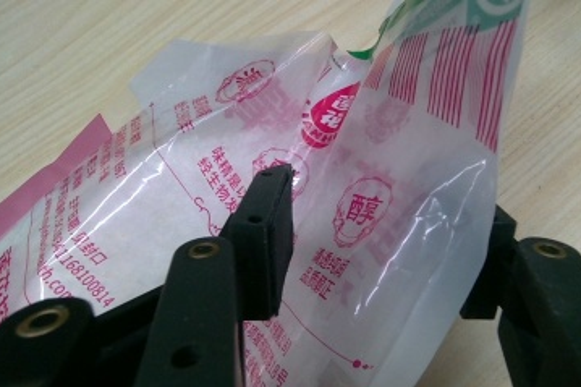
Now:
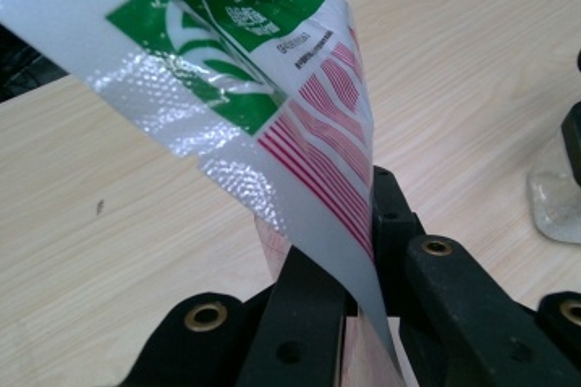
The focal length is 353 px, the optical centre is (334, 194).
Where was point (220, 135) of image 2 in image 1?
moved
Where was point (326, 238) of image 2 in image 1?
moved
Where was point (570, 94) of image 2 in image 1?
out of view
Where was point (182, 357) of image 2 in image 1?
on the gripper
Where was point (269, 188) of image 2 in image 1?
moved
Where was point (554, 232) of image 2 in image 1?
out of view
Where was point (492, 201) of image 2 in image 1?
[524, 62]
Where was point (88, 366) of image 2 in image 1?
out of view
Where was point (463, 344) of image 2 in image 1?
on the gripper
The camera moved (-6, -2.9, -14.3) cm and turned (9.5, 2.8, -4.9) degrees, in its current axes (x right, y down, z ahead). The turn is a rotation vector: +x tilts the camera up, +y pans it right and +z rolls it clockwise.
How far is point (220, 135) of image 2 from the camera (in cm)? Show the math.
Same point in image 1: it moved, so can't triangulate
Estimated depth ~ 5.7 cm
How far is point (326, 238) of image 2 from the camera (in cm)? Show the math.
Same point in image 1: it moved, so can't triangulate
Estimated depth ~ 6.6 cm
